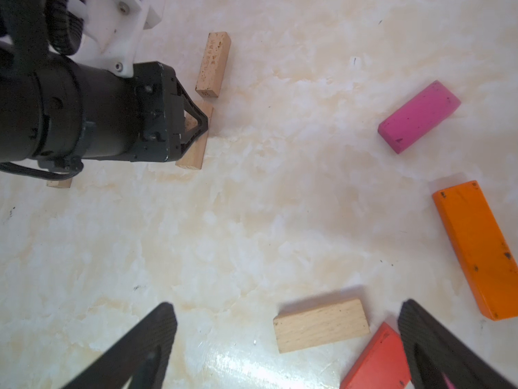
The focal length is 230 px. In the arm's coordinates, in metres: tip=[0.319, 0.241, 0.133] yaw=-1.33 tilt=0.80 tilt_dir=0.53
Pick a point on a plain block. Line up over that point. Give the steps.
Plain block: at (322, 324)
Going straight down, the gripper lands at: (322, 285)
Gap right in the picture ≈ 0.001 m
Gap up in the picture ≈ -0.026 m
Picture right, in the arm's axes = (cos(yaw), sin(yaw)) = (cos(-1.33), sin(-1.33)) = (0.238, -0.971)
Picture up, in the arm's axes = (-sin(yaw), cos(yaw)) = (0.971, 0.238)
Move = gap right * picture right + gap up * picture up = 0.001 * (0.238, -0.971) + (-0.026) * (0.971, 0.238) = (-0.025, -0.007) m
Target = tip + move = (0.319, 0.241) + (-0.025, -0.007) = (0.294, 0.234) m
Distance to move = sqrt((-0.025)^2 + (-0.007)^2) = 0.026 m
Lined up before the move (within 0.02 m)? 0.026 >= 0.02, so no
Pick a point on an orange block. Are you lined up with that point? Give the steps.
Orange block: at (483, 248)
Going straight down, the gripper lands at: (322, 285)
Gap right in the picture ≈ 0.120 m
Gap up in the picture ≈ 0.028 m
Picture right, in the arm's axes = (cos(yaw), sin(yaw)) = (cos(-1.33), sin(-1.33)) = (0.238, -0.971)
Picture up, in the arm's axes = (-sin(yaw), cos(yaw)) = (0.971, 0.238)
Move = gap right * picture right + gap up * picture up = 0.120 * (0.238, -0.971) + 0.028 * (0.971, 0.238) = (0.056, -0.110) m
Target = tip + move = (0.319, 0.241) + (0.056, -0.110) = (0.375, 0.131) m
Distance to move = sqrt(0.056^2 + (-0.110)^2) = 0.123 m
Lined up (within 0.02 m)? 0.123 >= 0.02, so no
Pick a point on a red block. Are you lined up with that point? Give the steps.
Red block: at (379, 358)
Going straight down, the gripper lands at: (322, 285)
Gap right in the picture ≈ 0.041 m
Gap up in the picture ≈ -0.045 m
Picture right, in the arm's axes = (cos(yaw), sin(yaw)) = (cos(-1.33), sin(-1.33)) = (0.238, -0.971)
Picture up, in the arm's axes = (-sin(yaw), cos(yaw)) = (0.971, 0.238)
Move = gap right * picture right + gap up * picture up = 0.041 * (0.238, -0.971) + (-0.045) * (0.971, 0.238) = (-0.034, -0.051) m
Target = tip + move = (0.319, 0.241) + (-0.034, -0.051) = (0.285, 0.190) m
Distance to move = sqrt((-0.034)^2 + (-0.051)^2) = 0.061 m
Lined up (within 0.02 m)? 0.061 >= 0.02, so no
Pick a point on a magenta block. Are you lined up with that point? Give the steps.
Magenta block: at (420, 116)
Going straight down, the gripper lands at: (322, 285)
Gap right in the picture ≈ 0.092 m
Gap up in the picture ≈ 0.131 m
Picture right, in the arm's axes = (cos(yaw), sin(yaw)) = (cos(-1.33), sin(-1.33)) = (0.238, -0.971)
Picture up, in the arm's axes = (-sin(yaw), cos(yaw)) = (0.971, 0.238)
Move = gap right * picture right + gap up * picture up = 0.092 * (0.238, -0.971) + 0.131 * (0.971, 0.238) = (0.149, -0.058) m
Target = tip + move = (0.319, 0.241) + (0.149, -0.058) = (0.468, 0.183) m
Distance to move = sqrt(0.149^2 + (-0.058)^2) = 0.160 m
Lined up (within 0.02 m)? 0.160 >= 0.02, so no
